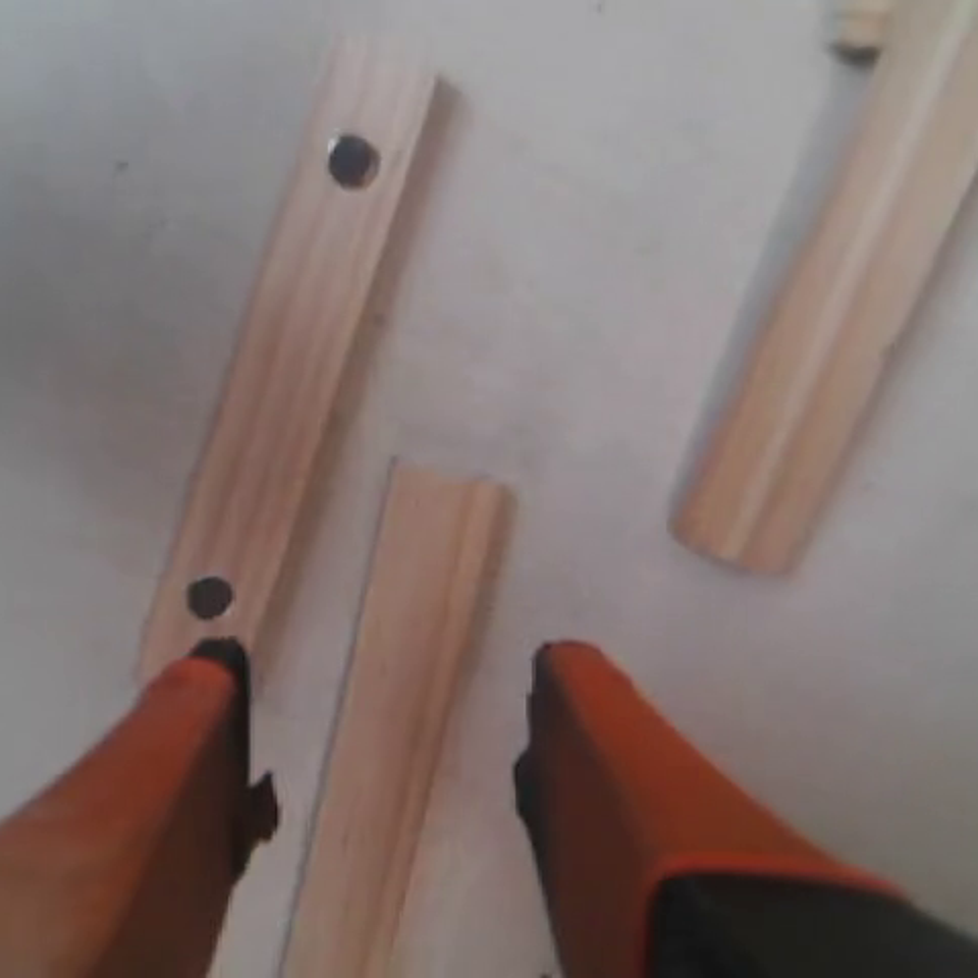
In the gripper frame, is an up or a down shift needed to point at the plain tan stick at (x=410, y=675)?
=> down
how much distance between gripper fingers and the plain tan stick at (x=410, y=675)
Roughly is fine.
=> 5 cm
